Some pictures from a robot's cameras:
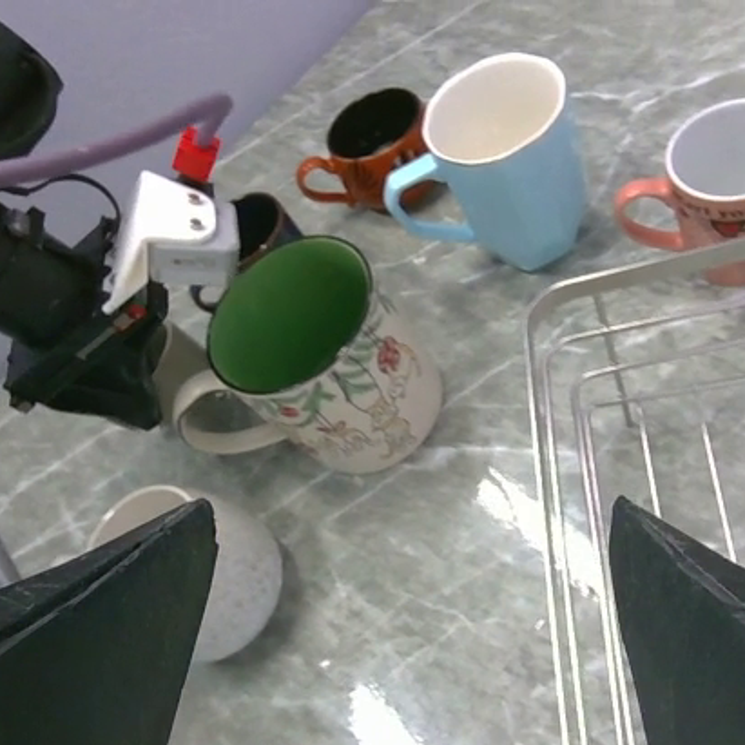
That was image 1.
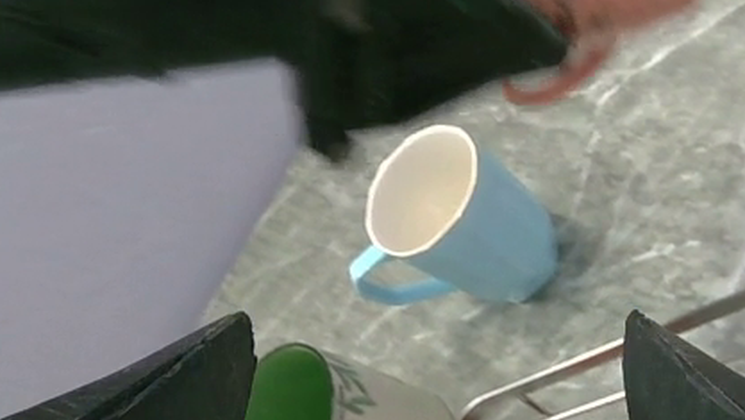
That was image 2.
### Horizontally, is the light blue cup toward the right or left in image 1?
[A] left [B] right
B

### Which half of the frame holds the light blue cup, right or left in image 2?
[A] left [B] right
B

